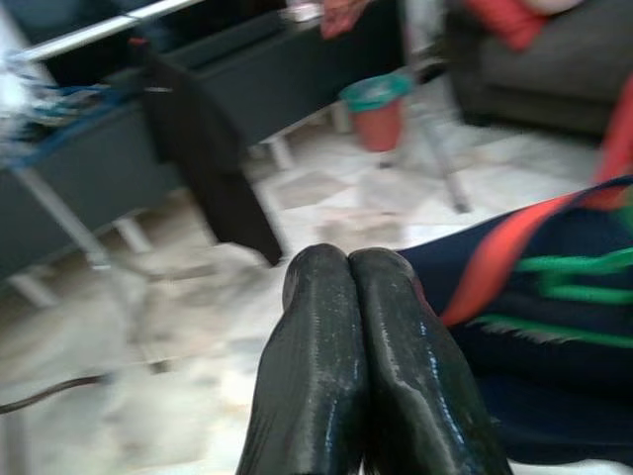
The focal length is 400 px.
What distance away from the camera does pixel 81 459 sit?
929mm

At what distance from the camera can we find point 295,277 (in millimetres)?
75

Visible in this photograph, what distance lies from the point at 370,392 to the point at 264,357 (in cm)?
1.8

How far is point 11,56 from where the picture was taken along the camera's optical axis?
87.3 centimetres

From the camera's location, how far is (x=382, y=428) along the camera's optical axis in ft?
0.190

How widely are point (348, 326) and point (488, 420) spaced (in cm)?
2.4

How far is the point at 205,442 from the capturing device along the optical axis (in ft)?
2.953

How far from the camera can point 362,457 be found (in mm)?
57

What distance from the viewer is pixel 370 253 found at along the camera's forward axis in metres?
0.086

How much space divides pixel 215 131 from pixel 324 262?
912mm

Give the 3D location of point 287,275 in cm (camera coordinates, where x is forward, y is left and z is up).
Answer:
(8.4, 0.7, -0.8)

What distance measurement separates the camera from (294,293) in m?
0.070

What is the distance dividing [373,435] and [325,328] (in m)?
0.017

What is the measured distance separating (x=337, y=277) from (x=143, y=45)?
99.0 centimetres

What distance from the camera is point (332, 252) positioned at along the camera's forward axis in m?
0.081

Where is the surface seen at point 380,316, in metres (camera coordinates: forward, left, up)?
(0.067, -0.010, -0.013)

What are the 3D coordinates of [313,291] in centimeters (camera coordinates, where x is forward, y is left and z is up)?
(6.7, 0.1, -0.9)
